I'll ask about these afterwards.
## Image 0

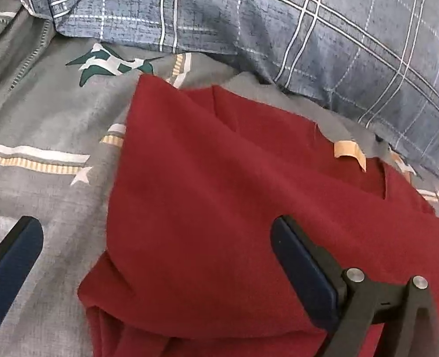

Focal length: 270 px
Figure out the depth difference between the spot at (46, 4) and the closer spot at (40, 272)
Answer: ~77 mm
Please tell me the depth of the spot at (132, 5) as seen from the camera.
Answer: ~229 mm
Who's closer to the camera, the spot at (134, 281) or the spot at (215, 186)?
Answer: the spot at (134, 281)
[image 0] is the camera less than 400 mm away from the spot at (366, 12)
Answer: yep
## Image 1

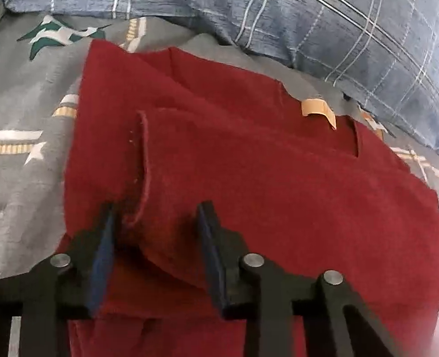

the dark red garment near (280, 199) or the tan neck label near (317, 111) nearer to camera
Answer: the dark red garment
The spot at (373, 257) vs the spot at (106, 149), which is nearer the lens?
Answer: the spot at (106, 149)
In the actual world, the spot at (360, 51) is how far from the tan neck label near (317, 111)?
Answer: ~141 mm
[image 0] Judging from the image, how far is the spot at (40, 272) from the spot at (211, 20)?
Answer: ~258 mm
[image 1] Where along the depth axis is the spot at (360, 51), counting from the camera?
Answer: ~292 mm
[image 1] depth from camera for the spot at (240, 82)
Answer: ~215 mm
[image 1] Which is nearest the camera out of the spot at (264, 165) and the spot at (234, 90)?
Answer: the spot at (264, 165)
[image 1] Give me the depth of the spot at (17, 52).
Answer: ~154 mm
